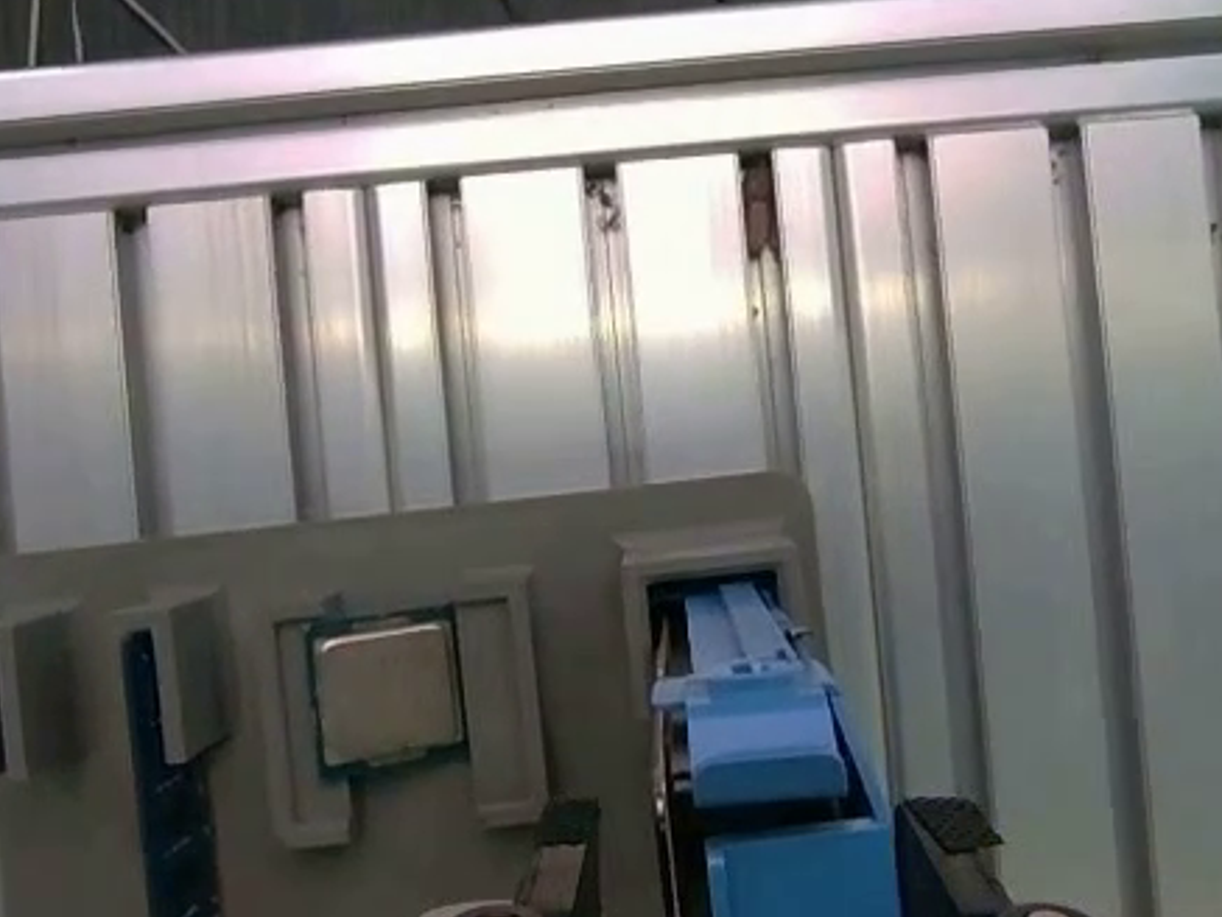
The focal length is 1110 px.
In this picture, how far from the camera is the square silver chip (cm)? Format: JSON
Answer: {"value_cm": 26.0}
I'm curious how wide the square silver chip is. In cm, please. Format: JSON
Answer: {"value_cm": 3.1}
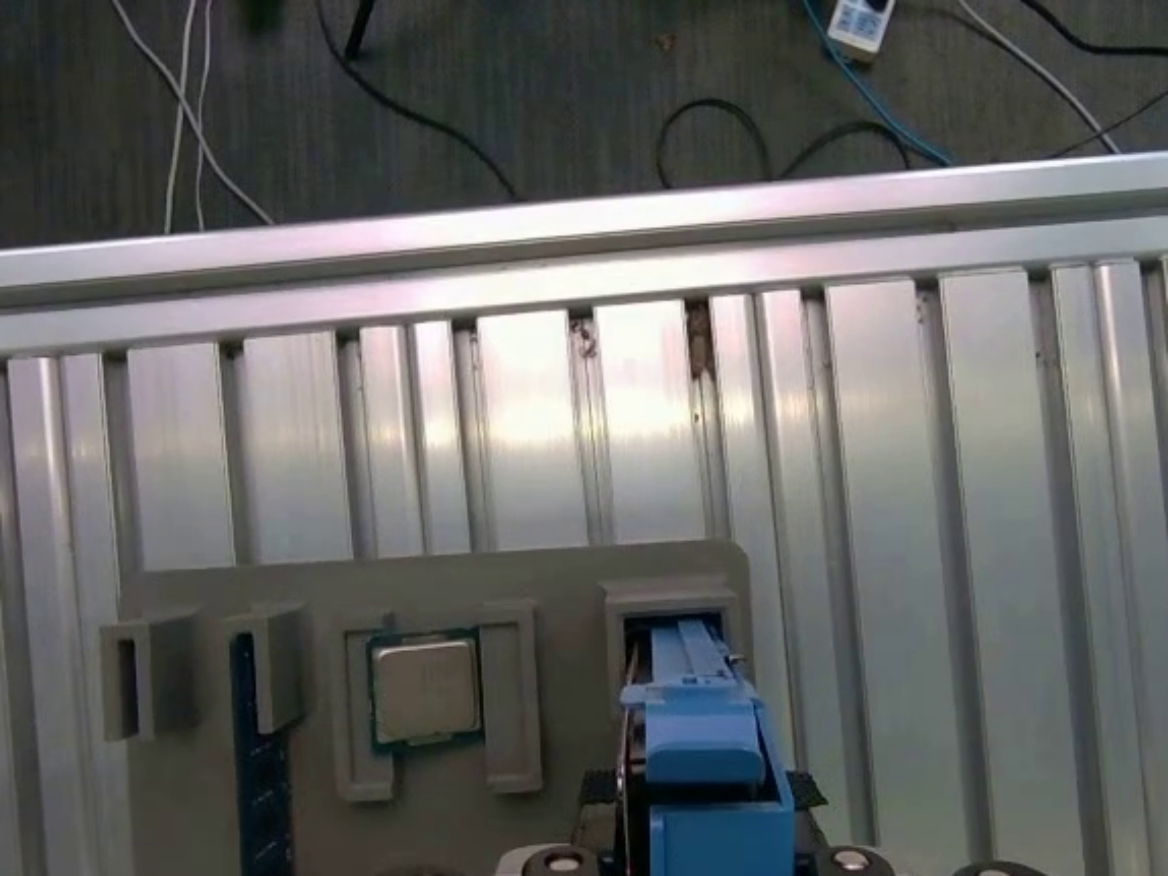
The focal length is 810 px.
In this picture, how far from the camera is the small square silver processor chip (cm)? Format: JSON
Answer: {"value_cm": 25.4}
I'm curious how wide the small square silver processor chip is. In cm, please. Format: JSON
Answer: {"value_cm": 3.1}
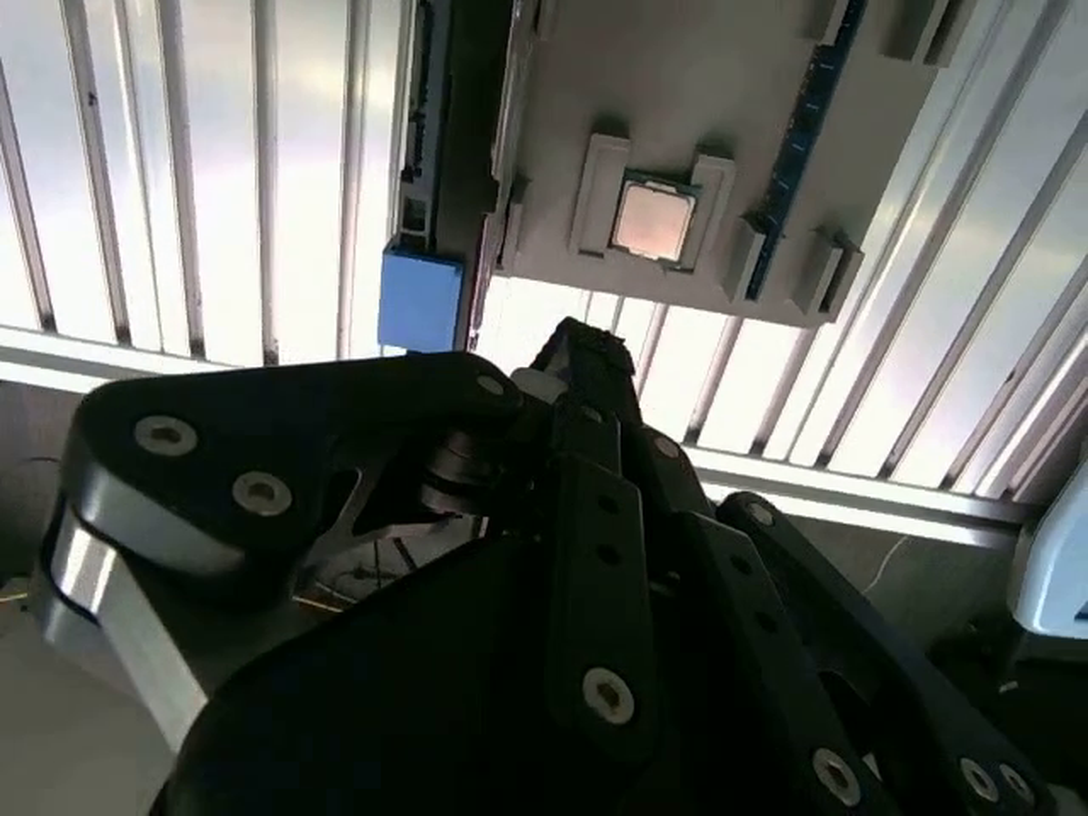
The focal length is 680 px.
In this picture, how far from the camera is the processor chip (cm)? Format: JSON
Answer: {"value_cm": 30.3}
I'm curious how wide the processor chip is. In cm, please. Format: JSON
Answer: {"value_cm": 3.2}
